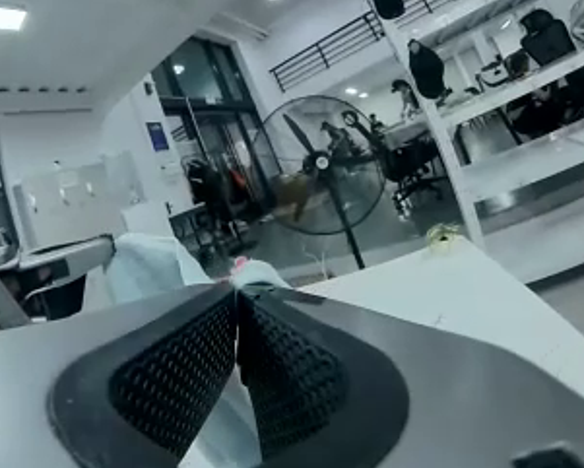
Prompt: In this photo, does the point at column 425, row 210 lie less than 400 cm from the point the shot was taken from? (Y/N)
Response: Y

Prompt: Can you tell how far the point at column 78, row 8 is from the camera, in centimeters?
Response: about 142.4 cm

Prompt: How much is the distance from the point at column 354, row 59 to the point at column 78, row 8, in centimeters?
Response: about 625.7 cm

